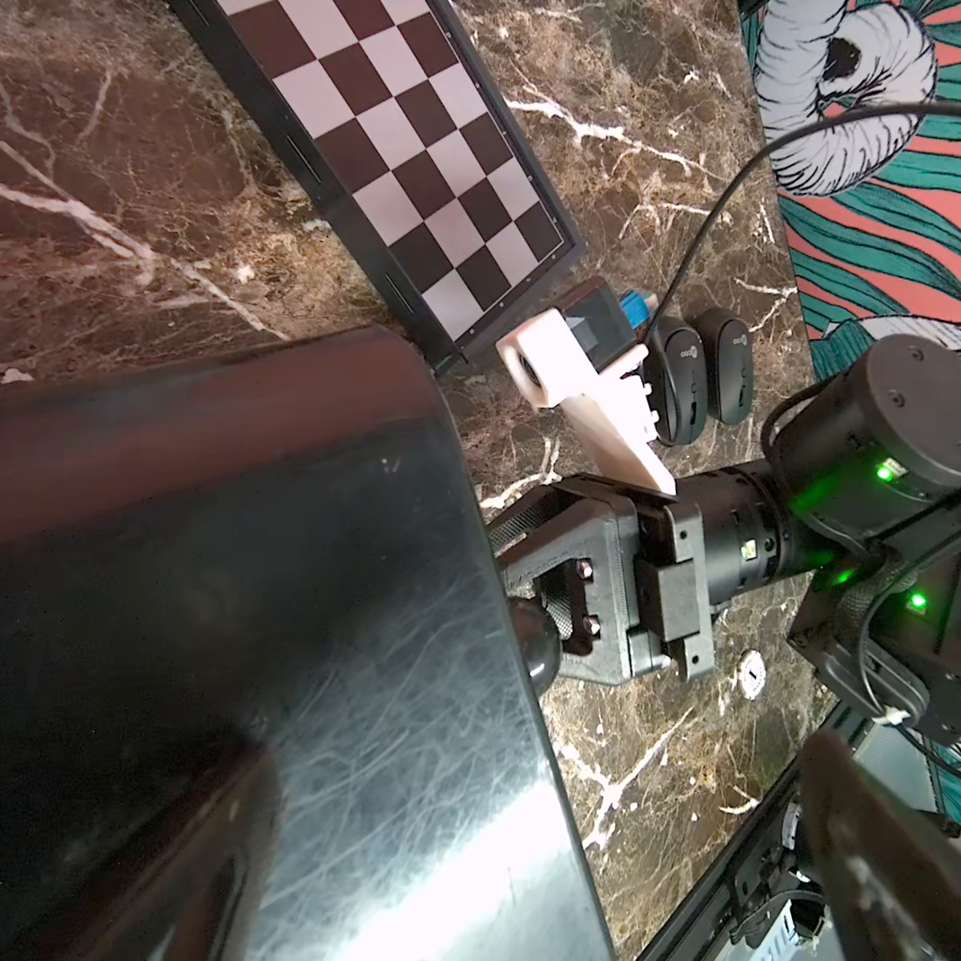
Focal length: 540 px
<question>Question for the scene: gripper goes 100 mm ahead in its facing direction — is the chessboard at (398, 149) still beyond it? True or false?</question>
<answer>true</answer>
<question>The gripper must shift which way to line up with the chessboard at (398, 149), left or right?</question>
<answer>left</answer>
<question>in the cam frame, jaws up or down toward the chessboard at (398, 149)</question>
<answer>up</answer>
